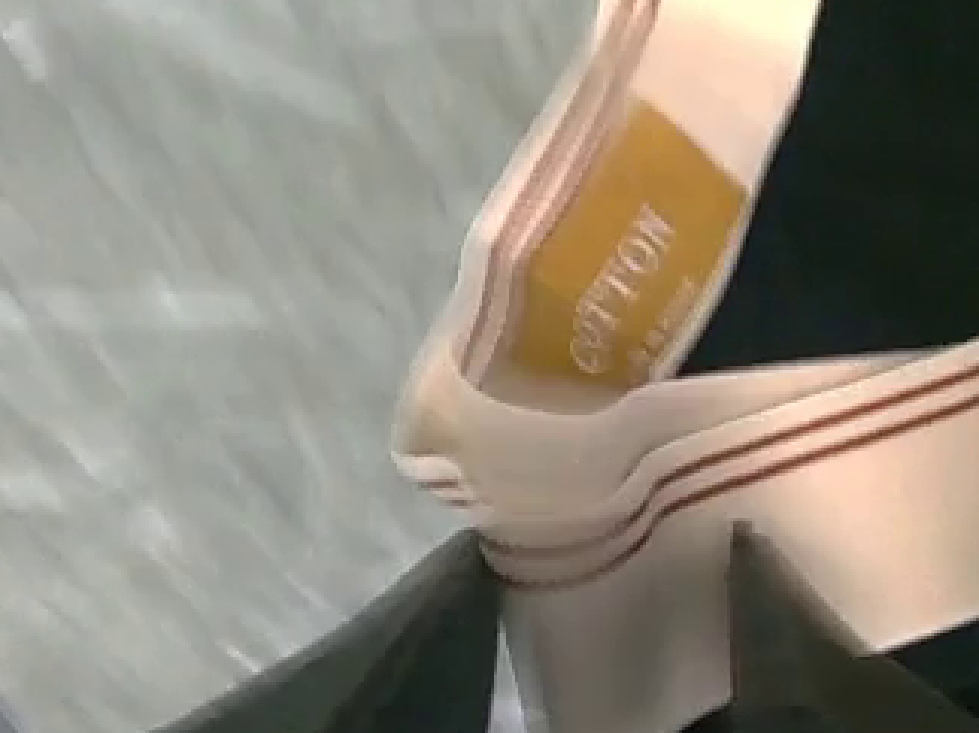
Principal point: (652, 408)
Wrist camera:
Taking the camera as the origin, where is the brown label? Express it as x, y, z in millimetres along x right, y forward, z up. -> (-4, 160, 18)
